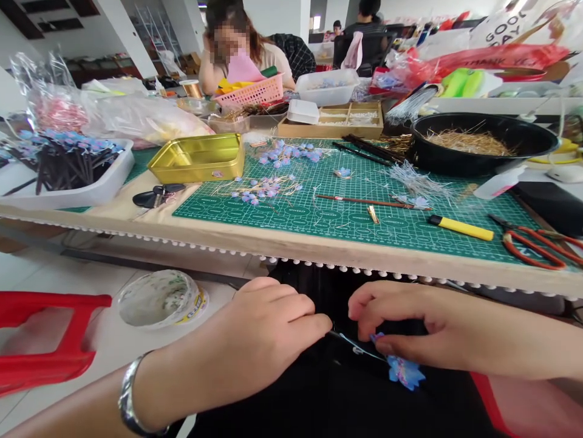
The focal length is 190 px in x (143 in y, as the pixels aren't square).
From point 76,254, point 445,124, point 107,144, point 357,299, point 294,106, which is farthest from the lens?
point 76,254

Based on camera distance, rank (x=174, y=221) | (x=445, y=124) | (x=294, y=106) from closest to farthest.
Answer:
(x=174, y=221) < (x=445, y=124) < (x=294, y=106)

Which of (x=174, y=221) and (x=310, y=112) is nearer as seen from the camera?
(x=174, y=221)

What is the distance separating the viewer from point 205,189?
0.404 meters

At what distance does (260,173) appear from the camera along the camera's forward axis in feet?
1.476

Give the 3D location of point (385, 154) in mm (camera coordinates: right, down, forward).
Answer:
(231, -212, 500)

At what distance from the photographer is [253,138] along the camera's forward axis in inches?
23.11

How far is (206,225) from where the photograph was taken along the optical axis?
0.321 metres

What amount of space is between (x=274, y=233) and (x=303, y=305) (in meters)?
0.161

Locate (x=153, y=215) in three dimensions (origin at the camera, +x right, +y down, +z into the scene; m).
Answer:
(-0.265, -0.009, 0.347)

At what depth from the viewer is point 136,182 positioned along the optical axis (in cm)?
43.0

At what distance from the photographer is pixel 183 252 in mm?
1177

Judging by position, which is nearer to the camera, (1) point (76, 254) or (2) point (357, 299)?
(2) point (357, 299)

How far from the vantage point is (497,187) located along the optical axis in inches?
14.09

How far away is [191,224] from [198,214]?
3.3 cm

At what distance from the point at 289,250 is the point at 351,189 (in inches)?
8.21

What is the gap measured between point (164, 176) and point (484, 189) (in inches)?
25.26

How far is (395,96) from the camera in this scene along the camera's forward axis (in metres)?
0.712

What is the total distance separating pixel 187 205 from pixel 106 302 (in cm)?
115.7

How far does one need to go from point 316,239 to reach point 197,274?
94.3cm

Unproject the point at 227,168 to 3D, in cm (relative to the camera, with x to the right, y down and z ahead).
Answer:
(-13.8, -14.2, 39.9)

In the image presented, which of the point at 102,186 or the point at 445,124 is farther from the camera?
the point at 445,124

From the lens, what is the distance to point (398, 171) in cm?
43.1
